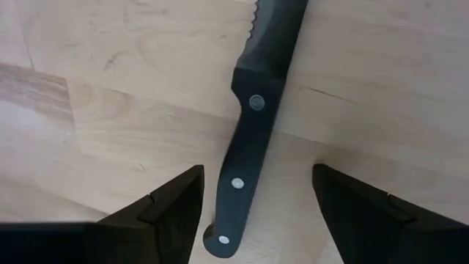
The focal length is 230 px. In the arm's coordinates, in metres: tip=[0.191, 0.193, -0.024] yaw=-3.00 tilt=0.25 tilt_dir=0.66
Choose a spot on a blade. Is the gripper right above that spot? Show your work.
Blade: at (266, 57)
Where the gripper would land: (258, 172)
Error right in the picture: about 0.002 m
Error up in the picture: about 0.053 m
Picture right, in the arm's axes = (cos(yaw), sin(yaw)) = (cos(-3.00), sin(-3.00)) = (-0.990, -0.141)
Picture up, in the arm's axes = (-sin(yaw), cos(yaw)) = (0.141, -0.990)
Move = error right * picture right + error up * picture up = 0.002 * (-0.990, -0.141) + 0.053 * (0.141, -0.990) = (0.005, -0.053) m
Target = tip + move = (0.191, 0.193) + (0.005, -0.053) = (0.196, 0.140) m
Length of the move = sqrt(0.005^2 + (-0.053)^2) = 0.053 m
Lined up (within 0.02 m)? 0.053 >= 0.02, so no
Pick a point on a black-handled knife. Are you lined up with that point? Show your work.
Black-handled knife: at (261, 70)
Where the gripper would land: (258, 172)
Error right in the picture: about 0.000 m
Error up in the picture: about 0.049 m
Picture right, in the arm's axes = (cos(yaw), sin(yaw)) = (cos(-3.00), sin(-3.00)) = (-0.990, -0.141)
Picture up, in the arm's axes = (-sin(yaw), cos(yaw)) = (0.141, -0.990)
Move = error right * picture right + error up * picture up = 0.000 * (-0.990, -0.141) + 0.049 * (0.141, -0.990) = (0.007, -0.049) m
Target = tip + move = (0.191, 0.193) + (0.007, -0.049) = (0.198, 0.144) m
Length of the move = sqrt(0.007^2 + (-0.049)^2) = 0.049 m
Lined up (within 0.02 m)? 0.049 >= 0.02, so no
